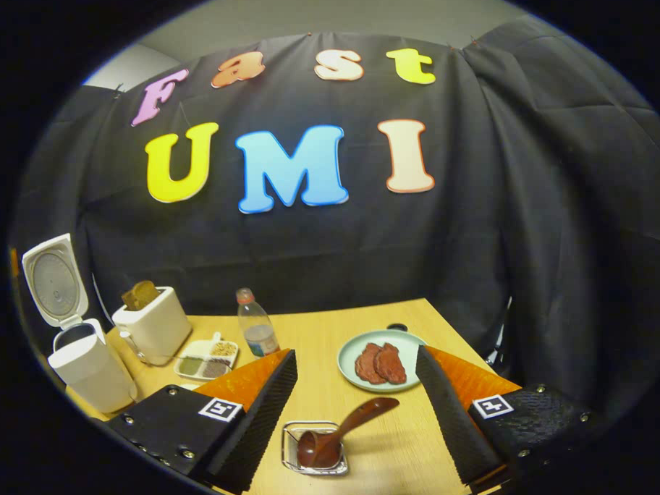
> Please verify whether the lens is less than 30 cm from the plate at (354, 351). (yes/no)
No.
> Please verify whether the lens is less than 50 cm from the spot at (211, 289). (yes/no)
No.
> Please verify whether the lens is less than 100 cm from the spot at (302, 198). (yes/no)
Yes.
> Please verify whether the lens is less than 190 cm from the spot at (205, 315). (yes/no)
Yes.
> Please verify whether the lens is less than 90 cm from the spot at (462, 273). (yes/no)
Yes.
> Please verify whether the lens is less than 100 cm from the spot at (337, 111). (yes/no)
Yes.
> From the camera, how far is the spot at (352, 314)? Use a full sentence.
The camera is separated from the spot at (352, 314) by 67.6 cm.
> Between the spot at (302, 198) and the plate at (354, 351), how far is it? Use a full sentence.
The plate at (354, 351) and the spot at (302, 198) sit about 52.8 cm from each other.
